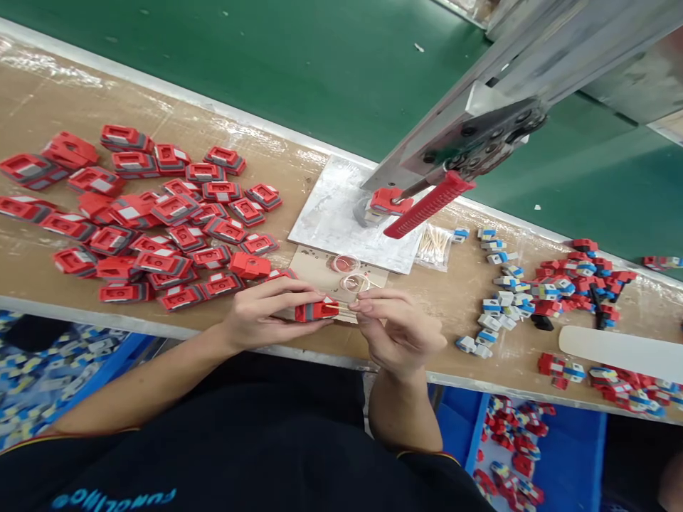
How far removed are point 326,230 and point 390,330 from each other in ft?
0.63

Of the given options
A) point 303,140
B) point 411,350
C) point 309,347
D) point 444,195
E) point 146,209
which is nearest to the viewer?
point 444,195

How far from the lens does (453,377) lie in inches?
14.89

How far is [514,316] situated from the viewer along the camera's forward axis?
1.336 ft

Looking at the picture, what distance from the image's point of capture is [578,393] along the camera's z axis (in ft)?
1.51

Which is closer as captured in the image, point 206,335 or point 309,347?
point 206,335

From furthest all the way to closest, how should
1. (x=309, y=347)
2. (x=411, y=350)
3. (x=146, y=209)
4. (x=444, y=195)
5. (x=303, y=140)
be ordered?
(x=303, y=140) → (x=309, y=347) → (x=146, y=209) → (x=411, y=350) → (x=444, y=195)

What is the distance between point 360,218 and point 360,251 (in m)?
0.07

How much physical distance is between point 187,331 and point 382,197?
0.33 meters

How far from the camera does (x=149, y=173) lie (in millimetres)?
266

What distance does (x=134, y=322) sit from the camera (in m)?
0.25

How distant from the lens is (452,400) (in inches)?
22.58

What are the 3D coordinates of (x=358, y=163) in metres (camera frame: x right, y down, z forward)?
(0.027, -0.200, 0.367)

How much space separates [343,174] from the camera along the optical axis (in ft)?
1.15

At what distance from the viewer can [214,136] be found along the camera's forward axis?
1.008ft

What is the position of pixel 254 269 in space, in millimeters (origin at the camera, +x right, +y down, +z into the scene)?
(-107, 22, 268)

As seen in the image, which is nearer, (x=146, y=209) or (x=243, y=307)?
(x=243, y=307)

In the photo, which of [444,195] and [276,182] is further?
[276,182]

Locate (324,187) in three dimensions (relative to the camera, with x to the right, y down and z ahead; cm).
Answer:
(-2.6, -13.6, 33.5)

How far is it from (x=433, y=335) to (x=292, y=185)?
1.020ft

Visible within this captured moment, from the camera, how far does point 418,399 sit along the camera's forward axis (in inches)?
10.10

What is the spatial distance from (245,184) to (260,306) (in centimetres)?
23.8

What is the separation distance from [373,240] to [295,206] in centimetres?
13.7
